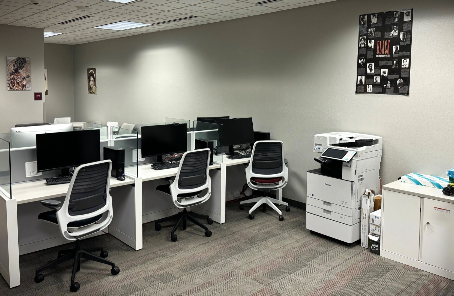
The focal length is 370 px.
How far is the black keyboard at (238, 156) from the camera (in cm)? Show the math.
Edge pixels: (226, 157), (251, 155)
Physical size ~ 31.7 cm
Size in pixels = sqrt((251 - 226)**2 + (157 - 155)**2) = 25 px
Distance = focal length * physical size / size in pixels = 370 * 31.7 / 25 = 469.2 cm
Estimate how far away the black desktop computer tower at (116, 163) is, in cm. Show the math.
Edge pixels: (116, 147), (117, 179)
Physical size ~ 30.4 cm
Size in pixels = sqrt((117 - 116)**2 + (179 - 147)**2) = 32 px
Distance = focal length * physical size / size in pixels = 370 * 30.4 / 32 = 351.5 cm
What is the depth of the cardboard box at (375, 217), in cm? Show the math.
Edge pixels: (380, 208), (380, 226)
Physical size ~ 16.8 cm
Size in pixels = 226 - 208 = 18 px
Distance = focal length * physical size / size in pixels = 370 * 16.8 / 18 = 345.3 cm
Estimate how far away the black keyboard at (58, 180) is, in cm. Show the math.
Edge pixels: (46, 182), (71, 178)
Physical size ~ 22.9 cm
Size in pixels = sqrt((71 - 46)**2 + (182 - 178)**2) = 25 px
Distance = focal length * physical size / size in pixels = 370 * 22.9 / 25 = 338.9 cm
